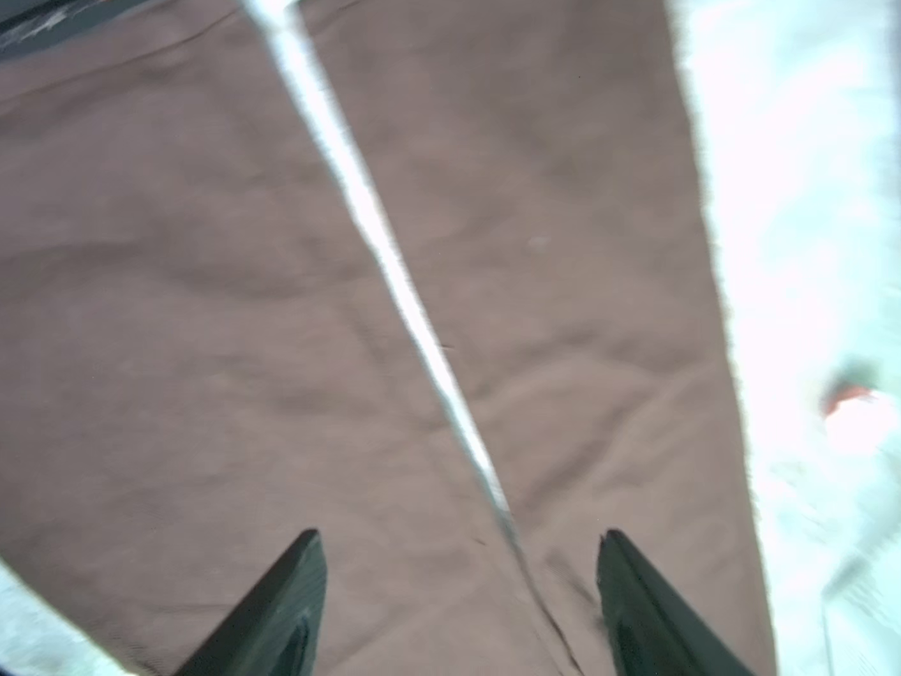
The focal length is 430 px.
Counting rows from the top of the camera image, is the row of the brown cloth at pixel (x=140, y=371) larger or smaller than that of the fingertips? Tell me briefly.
The row number is smaller for the brown cloth at pixel (x=140, y=371).
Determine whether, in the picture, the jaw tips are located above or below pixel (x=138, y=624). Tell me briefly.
The jaw tips appear above pixel (x=138, y=624) in the picture.
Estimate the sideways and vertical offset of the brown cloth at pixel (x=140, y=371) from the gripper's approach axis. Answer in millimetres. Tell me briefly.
Go 158mm to the left and 36mm down.
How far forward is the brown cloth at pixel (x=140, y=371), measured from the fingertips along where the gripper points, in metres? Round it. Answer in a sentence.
The forward distance from the fingertips along the gripper's pointing direction to the brown cloth at pixel (x=140, y=371) is 0.12m.
